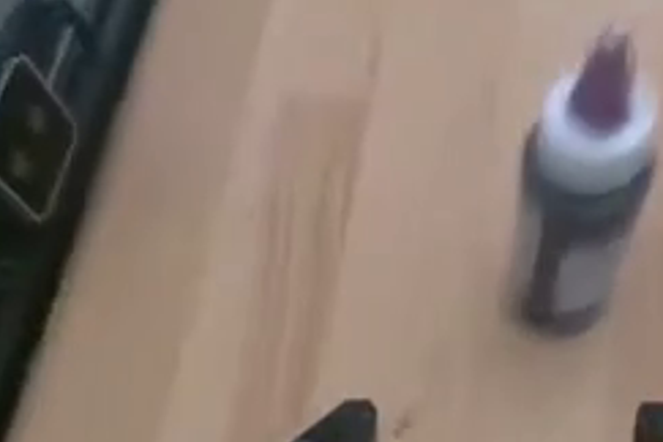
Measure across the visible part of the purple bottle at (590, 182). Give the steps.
True span ≈ 3.2 cm
Endpoints: (523, 176), (648, 188)
Apparent span = √((648 - 523)² + (188 - 176)²) = 126 px
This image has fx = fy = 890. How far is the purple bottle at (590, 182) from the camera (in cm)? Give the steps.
Distance from the camera = focal length × true span / apparent span = 890 × 3.2 / 126 = 22.6 cm
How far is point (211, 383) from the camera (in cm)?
28.6
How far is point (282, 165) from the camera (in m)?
0.321
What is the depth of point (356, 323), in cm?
29.3
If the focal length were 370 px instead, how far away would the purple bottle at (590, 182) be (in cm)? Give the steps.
Distance from the camera = focal length × true span / apparent span = 370 × 3.2 / 126 = 9.4 cm
